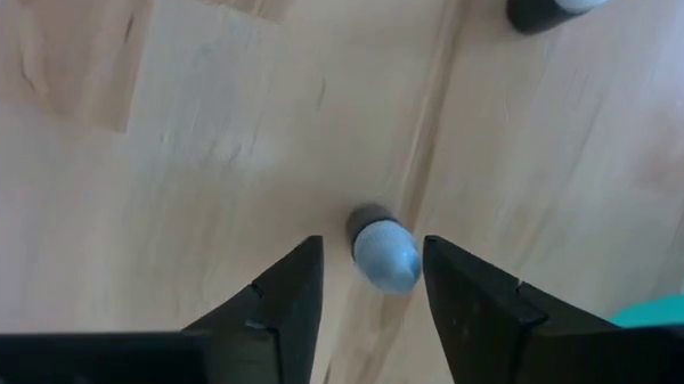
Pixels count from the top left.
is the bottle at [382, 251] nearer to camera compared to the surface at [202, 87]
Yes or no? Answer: yes
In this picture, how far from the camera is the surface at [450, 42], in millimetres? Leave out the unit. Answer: 129
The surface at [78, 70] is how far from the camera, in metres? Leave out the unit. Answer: 0.121
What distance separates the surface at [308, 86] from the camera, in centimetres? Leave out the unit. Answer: 12.7
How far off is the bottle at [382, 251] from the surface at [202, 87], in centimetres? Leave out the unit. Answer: 8.0
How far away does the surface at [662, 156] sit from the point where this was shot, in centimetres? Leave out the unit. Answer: 14.1
